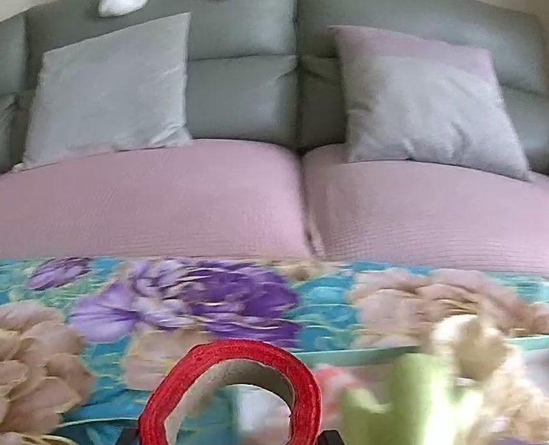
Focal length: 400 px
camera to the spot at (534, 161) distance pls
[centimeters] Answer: It's roughly 92.6 cm from the lens.
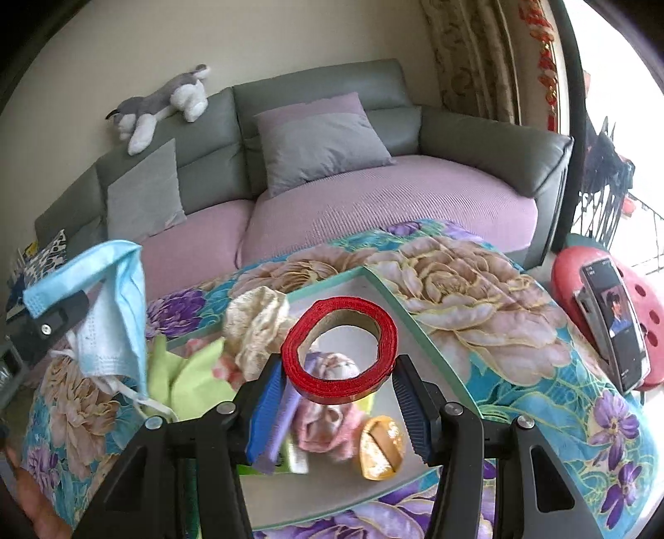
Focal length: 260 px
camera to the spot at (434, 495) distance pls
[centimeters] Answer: It's roughly 13.8 cm from the lens.
